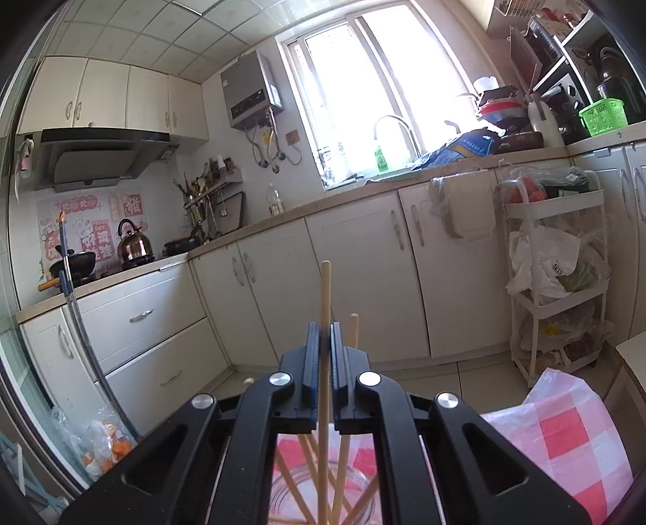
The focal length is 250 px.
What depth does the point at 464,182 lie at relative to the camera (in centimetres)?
58.9

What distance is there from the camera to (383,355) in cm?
98.4

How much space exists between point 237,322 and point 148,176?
1.385 metres

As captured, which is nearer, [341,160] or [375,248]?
[375,248]

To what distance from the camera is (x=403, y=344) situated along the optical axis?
0.938m

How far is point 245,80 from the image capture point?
124.1cm

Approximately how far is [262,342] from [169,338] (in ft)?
1.595

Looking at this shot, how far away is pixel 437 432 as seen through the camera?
59mm

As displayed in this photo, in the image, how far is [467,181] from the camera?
1.921ft

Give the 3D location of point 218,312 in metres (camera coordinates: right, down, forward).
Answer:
(-0.584, 0.231, 1.262)

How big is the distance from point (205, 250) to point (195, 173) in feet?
3.137

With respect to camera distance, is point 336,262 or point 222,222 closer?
point 336,262

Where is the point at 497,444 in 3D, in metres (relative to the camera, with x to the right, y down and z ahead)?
(0.048, 0.048, 0.043)

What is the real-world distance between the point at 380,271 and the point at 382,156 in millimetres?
772

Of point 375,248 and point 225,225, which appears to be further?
point 225,225

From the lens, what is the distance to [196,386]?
1.092 m

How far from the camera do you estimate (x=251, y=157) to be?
153.0cm
